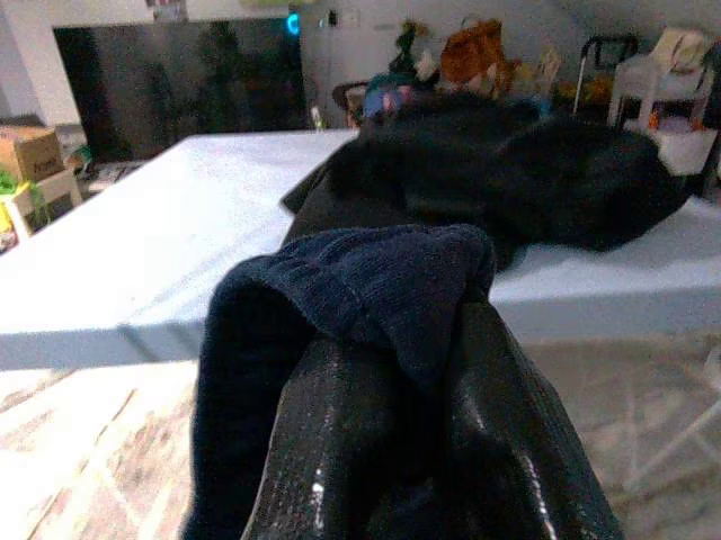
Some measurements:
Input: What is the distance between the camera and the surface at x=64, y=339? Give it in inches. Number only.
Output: 14.2
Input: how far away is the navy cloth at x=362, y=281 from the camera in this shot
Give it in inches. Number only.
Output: 2.5
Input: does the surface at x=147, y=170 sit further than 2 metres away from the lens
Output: No.
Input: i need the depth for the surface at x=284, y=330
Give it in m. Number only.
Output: 0.079
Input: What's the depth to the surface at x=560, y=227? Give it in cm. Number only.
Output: 39.9
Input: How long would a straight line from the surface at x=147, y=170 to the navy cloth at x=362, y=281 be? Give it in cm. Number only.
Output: 84.7
